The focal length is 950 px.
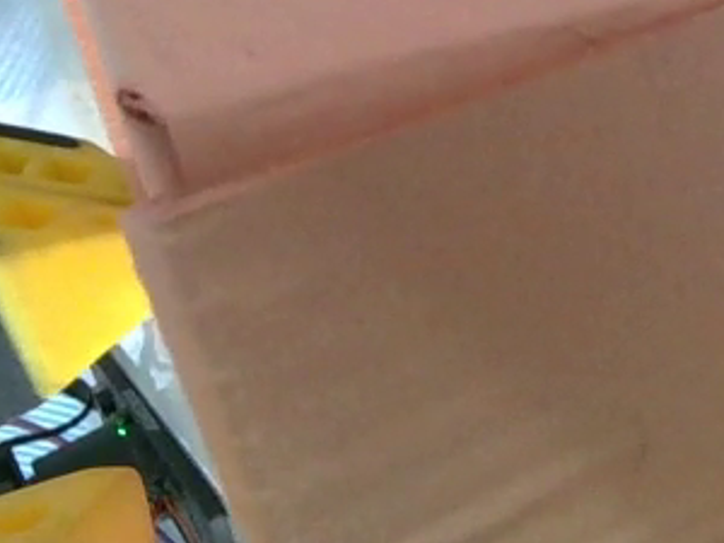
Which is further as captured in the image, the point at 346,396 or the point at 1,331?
the point at 1,331

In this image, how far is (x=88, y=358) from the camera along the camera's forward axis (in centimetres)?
19.8

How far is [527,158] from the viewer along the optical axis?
0.059 metres

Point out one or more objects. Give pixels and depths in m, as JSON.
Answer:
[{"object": "box", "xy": [488, 305], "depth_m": 0.063}]

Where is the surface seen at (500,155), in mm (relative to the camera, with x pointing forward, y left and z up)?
(59, -9, 7)

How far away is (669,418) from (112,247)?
142 mm

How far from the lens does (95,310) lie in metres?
0.195

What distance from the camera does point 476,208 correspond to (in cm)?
6.0

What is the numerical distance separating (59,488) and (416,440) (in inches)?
1.61

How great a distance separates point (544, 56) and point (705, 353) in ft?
0.086

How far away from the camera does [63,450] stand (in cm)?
56.4

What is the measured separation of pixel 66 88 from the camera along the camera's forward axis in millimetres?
426

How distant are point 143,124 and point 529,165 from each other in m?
0.024

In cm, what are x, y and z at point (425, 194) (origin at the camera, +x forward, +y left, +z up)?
(5.8, -0.4, 0.5)

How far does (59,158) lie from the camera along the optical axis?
211 mm

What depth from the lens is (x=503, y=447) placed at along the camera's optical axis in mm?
67

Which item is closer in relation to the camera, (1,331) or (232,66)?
(232,66)
